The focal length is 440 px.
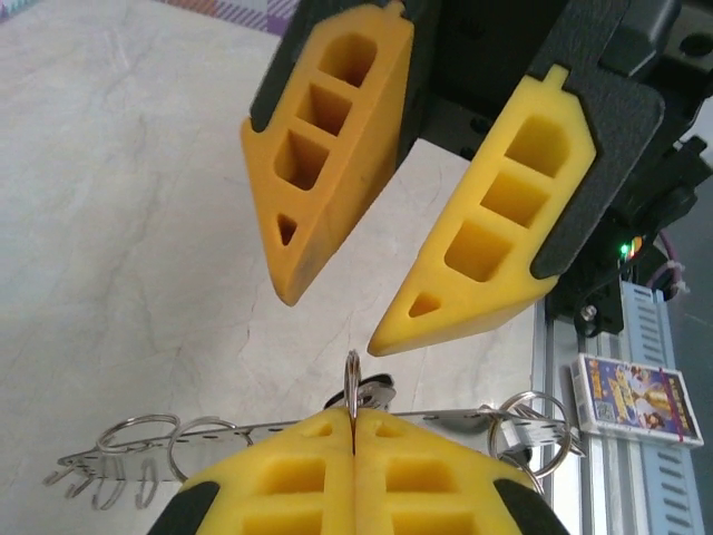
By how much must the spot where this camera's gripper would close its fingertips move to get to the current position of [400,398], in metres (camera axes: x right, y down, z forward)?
(0.038, 0.066, 0.248)

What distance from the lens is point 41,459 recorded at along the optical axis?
0.285 m

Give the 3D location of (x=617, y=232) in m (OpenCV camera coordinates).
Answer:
(0.235, -0.032, 0.382)

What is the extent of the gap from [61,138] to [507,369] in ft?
1.624

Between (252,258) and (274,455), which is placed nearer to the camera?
(274,455)

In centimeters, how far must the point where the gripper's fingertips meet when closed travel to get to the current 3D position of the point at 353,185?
5.5

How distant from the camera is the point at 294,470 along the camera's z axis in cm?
7.2

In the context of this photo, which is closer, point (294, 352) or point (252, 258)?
point (294, 352)

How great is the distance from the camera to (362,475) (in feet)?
0.214

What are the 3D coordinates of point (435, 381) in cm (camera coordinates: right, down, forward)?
(6.8, 9.1, 35.2)

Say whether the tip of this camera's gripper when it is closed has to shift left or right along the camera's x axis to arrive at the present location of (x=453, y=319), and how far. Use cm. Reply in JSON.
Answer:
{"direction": "right", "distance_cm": 1.9}

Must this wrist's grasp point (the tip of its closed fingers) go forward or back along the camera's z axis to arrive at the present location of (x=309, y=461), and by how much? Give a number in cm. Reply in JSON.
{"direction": "back", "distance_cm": 2.2}

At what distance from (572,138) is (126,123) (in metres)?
0.511

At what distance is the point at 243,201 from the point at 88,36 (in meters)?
0.357

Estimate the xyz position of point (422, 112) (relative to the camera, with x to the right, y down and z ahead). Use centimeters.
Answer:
(2.3, -4.9, 13.6)

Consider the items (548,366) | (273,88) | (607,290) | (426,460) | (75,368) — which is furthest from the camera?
(607,290)

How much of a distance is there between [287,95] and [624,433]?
36.3 centimetres

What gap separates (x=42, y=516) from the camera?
0.268m

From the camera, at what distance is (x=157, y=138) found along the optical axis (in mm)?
473

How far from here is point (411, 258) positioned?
423 mm

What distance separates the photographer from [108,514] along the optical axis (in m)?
0.273

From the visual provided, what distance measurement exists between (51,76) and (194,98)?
16.7cm

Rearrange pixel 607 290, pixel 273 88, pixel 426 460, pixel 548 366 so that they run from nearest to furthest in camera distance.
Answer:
pixel 426 460 → pixel 273 88 → pixel 548 366 → pixel 607 290

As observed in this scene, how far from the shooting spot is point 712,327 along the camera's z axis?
42.2cm

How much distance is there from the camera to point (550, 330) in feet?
1.300

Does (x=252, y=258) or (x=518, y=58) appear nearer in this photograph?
(x=518, y=58)

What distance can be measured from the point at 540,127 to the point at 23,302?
0.399m
